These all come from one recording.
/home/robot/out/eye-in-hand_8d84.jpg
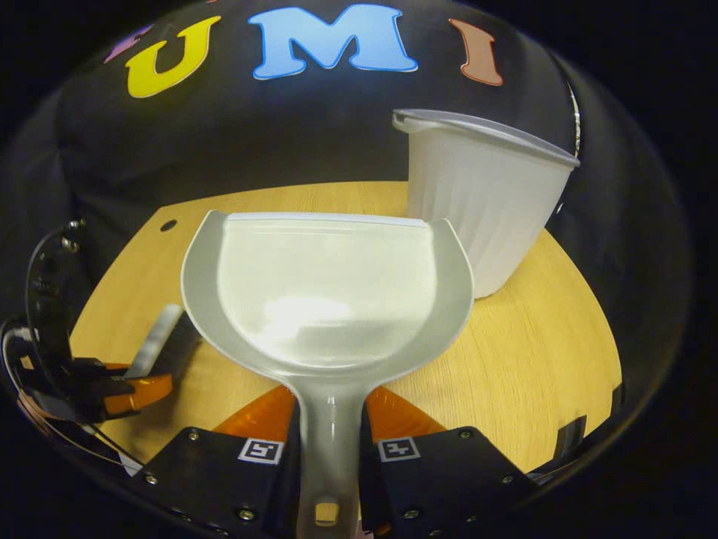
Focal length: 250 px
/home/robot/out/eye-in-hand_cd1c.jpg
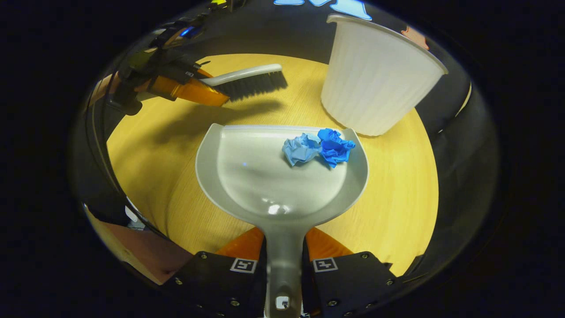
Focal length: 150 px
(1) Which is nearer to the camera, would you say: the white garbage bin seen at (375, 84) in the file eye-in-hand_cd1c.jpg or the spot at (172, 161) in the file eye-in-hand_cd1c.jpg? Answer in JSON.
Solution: {"result": "white garbage bin seen at (375, 84) in the file eye-in-hand_cd1c.jpg"}
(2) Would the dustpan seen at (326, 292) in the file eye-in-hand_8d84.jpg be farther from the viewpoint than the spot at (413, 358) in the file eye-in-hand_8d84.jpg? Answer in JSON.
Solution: {"result": true}
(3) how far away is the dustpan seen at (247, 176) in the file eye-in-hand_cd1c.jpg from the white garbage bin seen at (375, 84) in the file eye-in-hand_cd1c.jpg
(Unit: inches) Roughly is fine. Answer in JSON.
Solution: {"result_in": 9}
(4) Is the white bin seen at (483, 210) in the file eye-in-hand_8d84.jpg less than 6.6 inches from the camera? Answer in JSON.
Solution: {"result": false}
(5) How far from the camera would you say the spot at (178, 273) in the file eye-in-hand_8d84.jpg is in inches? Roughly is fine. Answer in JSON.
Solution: {"result_in": 13}
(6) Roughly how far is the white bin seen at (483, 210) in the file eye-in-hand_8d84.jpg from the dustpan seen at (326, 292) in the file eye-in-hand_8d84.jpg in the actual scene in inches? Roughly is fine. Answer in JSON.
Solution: {"result_in": 7}
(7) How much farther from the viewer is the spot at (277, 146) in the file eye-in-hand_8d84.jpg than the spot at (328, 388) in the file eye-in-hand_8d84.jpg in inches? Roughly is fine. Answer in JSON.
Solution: {"result_in": 15}
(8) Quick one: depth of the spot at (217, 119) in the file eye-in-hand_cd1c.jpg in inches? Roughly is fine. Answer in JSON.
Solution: {"result_in": 10}
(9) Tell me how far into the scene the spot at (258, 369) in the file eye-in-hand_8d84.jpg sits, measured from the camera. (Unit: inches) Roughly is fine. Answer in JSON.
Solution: {"result_in": 4}
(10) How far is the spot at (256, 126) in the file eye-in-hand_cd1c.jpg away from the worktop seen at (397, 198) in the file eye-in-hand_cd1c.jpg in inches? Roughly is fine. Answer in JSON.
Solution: {"result_in": 11}
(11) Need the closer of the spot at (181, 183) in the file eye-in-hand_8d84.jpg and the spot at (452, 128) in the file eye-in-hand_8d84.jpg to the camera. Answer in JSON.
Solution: {"result": "spot at (452, 128) in the file eye-in-hand_8d84.jpg"}
